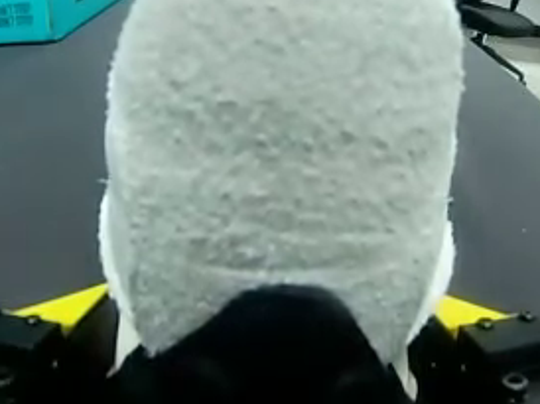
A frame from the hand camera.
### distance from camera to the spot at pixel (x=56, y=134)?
21.2 cm

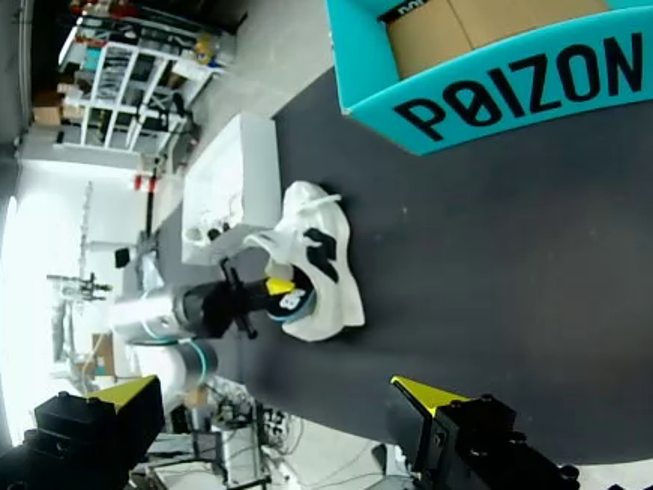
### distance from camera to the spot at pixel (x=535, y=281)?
31.2 cm

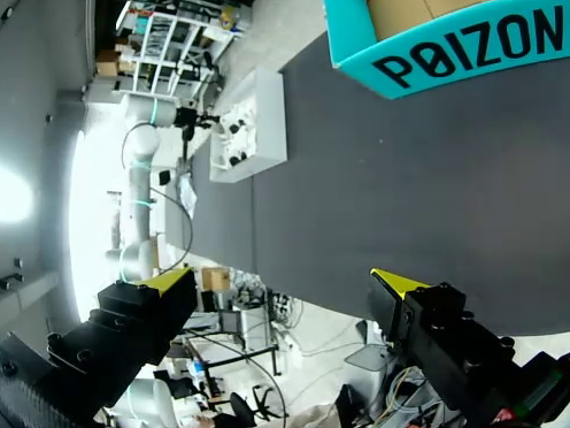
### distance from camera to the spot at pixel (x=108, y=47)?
308.2 cm

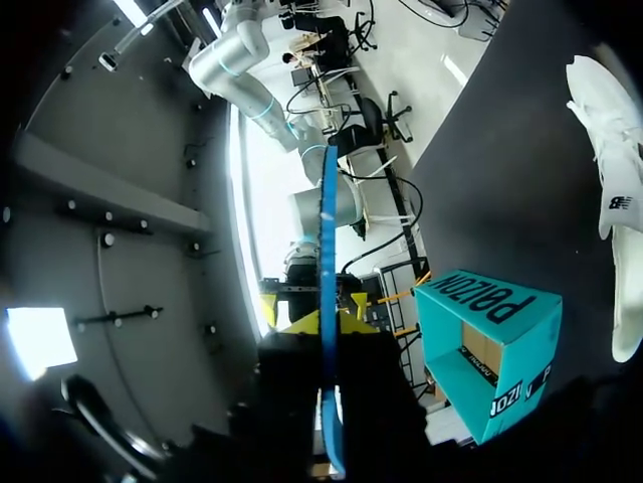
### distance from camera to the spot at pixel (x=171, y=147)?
248.2 cm

